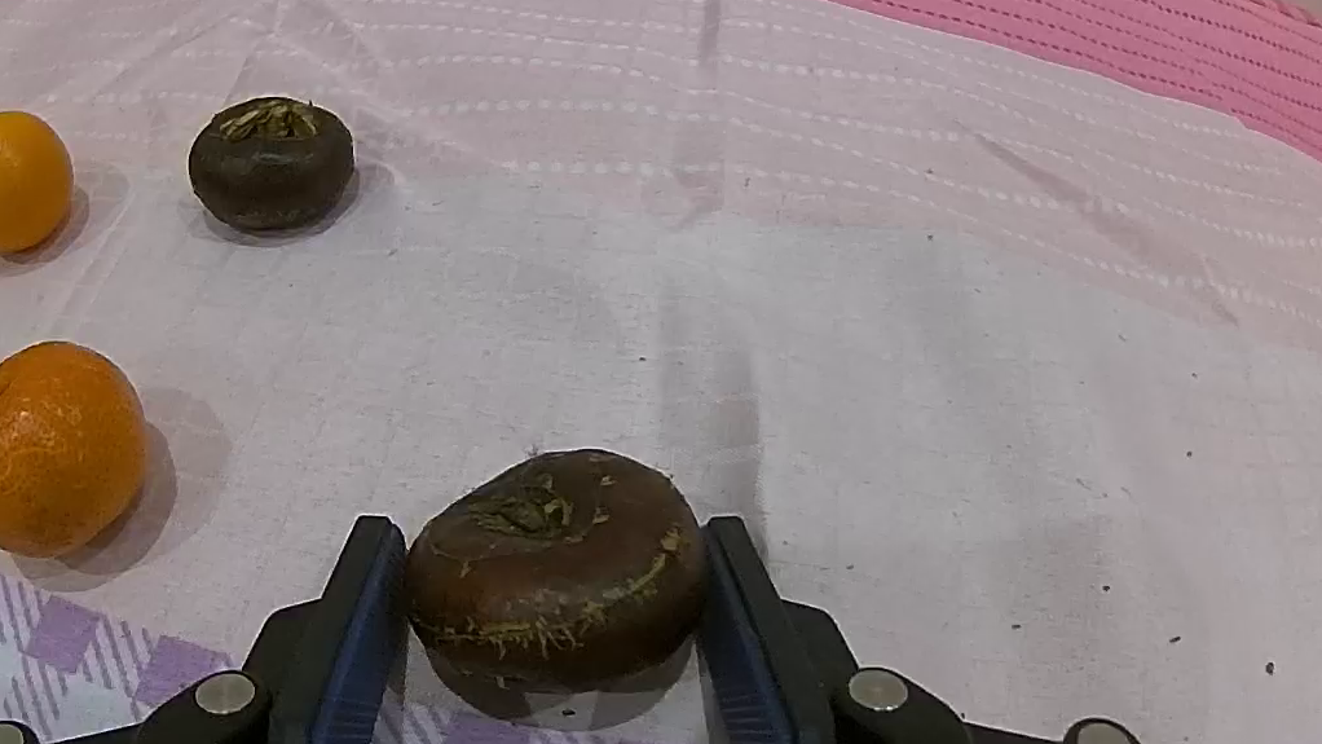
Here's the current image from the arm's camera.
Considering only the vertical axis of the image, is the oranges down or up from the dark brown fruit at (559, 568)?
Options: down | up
up
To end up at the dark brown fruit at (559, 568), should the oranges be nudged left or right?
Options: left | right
right
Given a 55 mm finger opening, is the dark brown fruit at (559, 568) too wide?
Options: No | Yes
No
